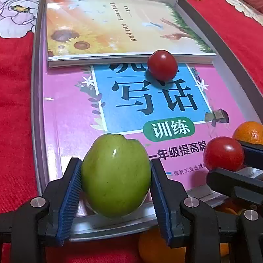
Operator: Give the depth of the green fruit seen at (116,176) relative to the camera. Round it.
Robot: 10 centimetres
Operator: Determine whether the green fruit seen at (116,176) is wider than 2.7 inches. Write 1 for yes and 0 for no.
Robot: 0
